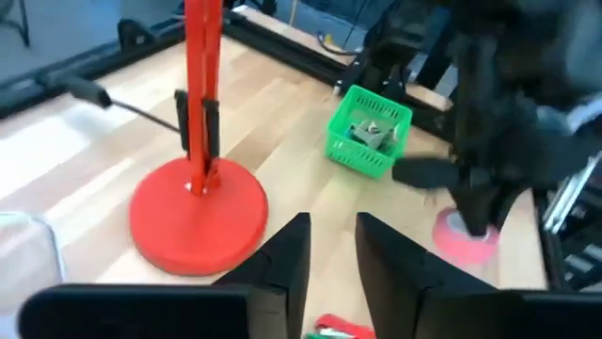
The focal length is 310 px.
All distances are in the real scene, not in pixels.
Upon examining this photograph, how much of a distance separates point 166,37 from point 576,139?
0.619 metres

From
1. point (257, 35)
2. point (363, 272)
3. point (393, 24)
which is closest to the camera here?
point (363, 272)

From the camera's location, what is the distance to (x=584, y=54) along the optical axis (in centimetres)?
20.8

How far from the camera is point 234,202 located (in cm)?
34.9

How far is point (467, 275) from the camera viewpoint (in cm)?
6.4

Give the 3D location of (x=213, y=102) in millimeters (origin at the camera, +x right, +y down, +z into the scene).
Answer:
(-69, -54, 233)

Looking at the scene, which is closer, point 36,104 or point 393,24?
point 36,104

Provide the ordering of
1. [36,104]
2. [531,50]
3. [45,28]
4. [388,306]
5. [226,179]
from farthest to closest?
[45,28], [36,104], [226,179], [531,50], [388,306]

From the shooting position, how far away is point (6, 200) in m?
0.315

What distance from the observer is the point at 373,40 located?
0.540 metres

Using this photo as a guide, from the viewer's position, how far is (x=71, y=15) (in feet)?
6.968

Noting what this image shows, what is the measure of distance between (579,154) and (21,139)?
58.0cm

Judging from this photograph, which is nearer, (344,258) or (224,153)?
(344,258)

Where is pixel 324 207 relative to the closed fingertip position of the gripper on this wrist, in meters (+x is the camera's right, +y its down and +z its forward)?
(0.017, 0.029, 0.305)

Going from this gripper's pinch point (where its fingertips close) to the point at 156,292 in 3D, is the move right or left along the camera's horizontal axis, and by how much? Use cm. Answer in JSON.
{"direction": "left", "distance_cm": 2.7}

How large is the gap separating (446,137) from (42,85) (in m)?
0.667

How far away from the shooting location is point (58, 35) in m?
1.932

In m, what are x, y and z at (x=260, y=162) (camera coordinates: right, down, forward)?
(-0.063, -0.014, 0.442)

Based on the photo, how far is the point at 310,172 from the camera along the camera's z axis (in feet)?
1.483

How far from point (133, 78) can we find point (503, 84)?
1.678 ft

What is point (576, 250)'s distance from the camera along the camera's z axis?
60.6cm

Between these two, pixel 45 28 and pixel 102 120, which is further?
pixel 45 28

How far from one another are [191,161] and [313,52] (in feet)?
1.629

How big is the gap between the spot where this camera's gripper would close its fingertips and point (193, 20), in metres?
0.158

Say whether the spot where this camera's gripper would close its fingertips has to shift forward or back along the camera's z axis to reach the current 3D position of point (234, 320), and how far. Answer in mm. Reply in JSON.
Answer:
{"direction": "back", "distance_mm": 74}

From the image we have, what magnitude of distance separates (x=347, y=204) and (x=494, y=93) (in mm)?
226

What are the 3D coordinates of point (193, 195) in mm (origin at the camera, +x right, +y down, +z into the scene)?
(-123, 26, 340)
